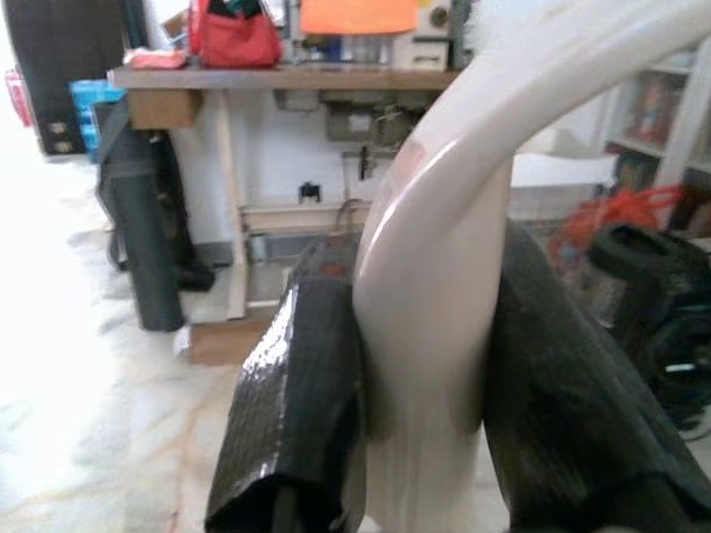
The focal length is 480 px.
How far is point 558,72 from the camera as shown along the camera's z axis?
7.1 cm

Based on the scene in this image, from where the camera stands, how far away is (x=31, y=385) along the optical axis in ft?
3.694

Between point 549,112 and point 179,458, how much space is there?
1053 mm

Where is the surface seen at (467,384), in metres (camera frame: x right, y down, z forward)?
(0.017, 0.017, 0.070)

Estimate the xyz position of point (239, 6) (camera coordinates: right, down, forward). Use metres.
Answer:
(-0.248, -0.557, 1.002)

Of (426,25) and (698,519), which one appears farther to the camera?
(426,25)

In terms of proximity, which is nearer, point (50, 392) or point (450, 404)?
point (450, 404)

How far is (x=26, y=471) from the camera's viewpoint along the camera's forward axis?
929mm

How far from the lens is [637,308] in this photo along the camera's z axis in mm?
953

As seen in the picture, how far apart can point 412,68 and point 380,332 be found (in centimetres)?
120.4

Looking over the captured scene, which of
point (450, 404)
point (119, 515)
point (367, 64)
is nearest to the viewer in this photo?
point (450, 404)

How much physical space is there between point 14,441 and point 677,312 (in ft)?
4.410

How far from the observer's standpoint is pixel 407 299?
0.061 meters

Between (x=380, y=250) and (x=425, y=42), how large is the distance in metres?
1.205

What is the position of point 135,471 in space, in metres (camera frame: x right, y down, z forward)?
(-0.431, 0.401, 0.936)

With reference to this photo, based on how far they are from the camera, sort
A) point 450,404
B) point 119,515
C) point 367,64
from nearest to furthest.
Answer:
point 450,404
point 119,515
point 367,64

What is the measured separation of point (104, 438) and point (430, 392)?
112.9 centimetres

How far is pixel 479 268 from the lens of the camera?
6.1cm

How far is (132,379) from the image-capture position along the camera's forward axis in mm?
1154

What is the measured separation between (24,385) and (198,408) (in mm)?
434

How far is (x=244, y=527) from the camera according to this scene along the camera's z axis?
7.5 centimetres

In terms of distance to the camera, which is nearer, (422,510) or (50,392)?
(422,510)

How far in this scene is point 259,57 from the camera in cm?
104.9
